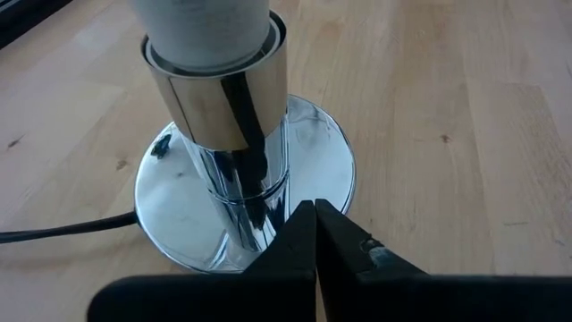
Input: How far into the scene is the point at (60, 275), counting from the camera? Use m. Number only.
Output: 0.142
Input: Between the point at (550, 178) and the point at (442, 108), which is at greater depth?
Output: point at (442, 108)
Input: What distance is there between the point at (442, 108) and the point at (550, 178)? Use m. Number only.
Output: 0.070
